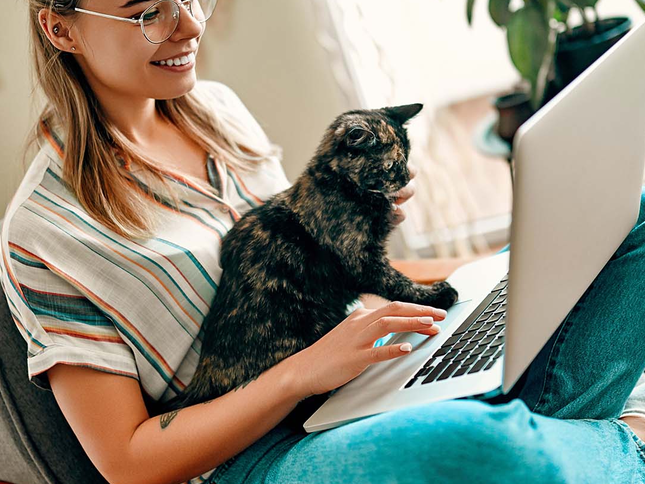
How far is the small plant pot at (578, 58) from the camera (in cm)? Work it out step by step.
Opposite edges: (542, 98), (631, 21)
Real size ≈ 30.6 cm
Size in pixels = √((631 - 542)² + (98 - 21)²) = 118 px
Focal length ≈ 760 px
Depth = focal length · real size / size in pixels = 760 · 30.6 / 118 = 197.1 cm
